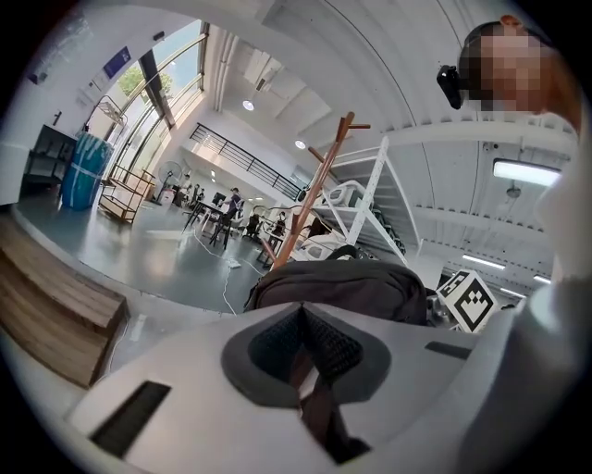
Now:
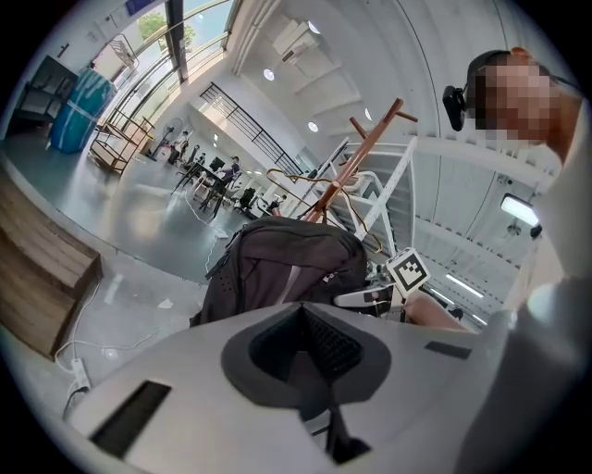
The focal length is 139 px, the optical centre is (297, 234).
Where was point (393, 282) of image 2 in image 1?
moved
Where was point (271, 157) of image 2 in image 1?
[268, 182]
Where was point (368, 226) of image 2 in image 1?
[356, 232]
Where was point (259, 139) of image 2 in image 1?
[253, 167]
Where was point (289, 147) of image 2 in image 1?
[283, 169]
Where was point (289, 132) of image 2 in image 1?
[280, 155]
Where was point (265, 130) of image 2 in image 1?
[257, 157]
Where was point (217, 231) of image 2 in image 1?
[230, 262]
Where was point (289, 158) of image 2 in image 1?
[285, 179]
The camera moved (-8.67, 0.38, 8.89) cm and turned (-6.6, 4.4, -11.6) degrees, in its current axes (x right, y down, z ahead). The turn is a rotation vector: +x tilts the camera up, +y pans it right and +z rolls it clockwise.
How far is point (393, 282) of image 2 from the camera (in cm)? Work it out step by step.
Match in image 1: it moved, so can't triangulate
Estimated depth ≈ 22.2 cm
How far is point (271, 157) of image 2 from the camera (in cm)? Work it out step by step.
Match in image 1: (268, 182)
Lens distortion: too large to triangulate
Estimated depth ≈ 571.9 cm
